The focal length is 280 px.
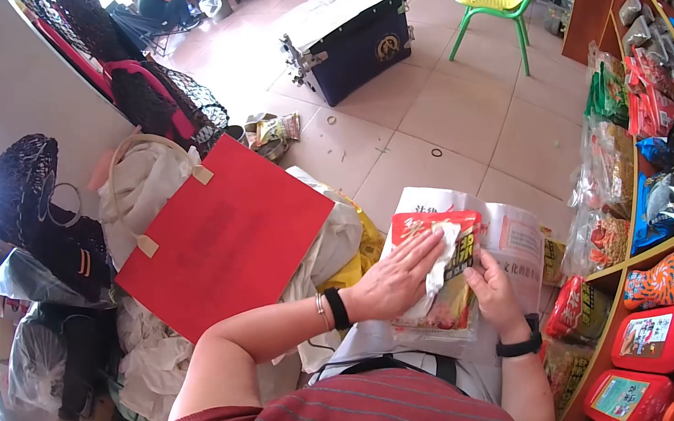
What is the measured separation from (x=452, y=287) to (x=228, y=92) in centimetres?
165.0

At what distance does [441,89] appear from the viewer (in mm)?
1103

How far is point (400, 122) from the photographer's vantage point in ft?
3.61

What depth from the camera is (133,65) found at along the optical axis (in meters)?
0.54

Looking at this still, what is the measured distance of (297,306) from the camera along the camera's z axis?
387 millimetres

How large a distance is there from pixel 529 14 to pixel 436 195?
1588 millimetres

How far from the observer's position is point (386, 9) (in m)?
0.93

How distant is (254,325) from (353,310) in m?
0.14

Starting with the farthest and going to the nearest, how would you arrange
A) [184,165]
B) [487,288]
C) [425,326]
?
1. [184,165]
2. [425,326]
3. [487,288]

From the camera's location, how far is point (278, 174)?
70.7 cm

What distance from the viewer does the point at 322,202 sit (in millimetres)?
726

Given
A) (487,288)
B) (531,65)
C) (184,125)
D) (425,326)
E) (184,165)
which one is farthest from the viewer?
(531,65)

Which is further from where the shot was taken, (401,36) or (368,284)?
(401,36)

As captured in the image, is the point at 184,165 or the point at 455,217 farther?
the point at 184,165

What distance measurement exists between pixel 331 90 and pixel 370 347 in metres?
1.03

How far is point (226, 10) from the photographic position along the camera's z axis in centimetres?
196.9

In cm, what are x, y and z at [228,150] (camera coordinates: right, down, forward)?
(-28.4, -15.4, 69.1)

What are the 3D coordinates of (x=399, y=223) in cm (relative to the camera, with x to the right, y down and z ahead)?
(10.6, 2.3, 47.3)

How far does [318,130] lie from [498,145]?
75.6cm

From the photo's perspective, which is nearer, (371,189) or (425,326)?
(425,326)

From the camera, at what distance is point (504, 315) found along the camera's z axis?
32.0 centimetres

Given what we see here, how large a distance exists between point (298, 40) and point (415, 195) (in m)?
0.81

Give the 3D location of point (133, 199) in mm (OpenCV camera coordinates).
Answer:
(-496, -15, 561)
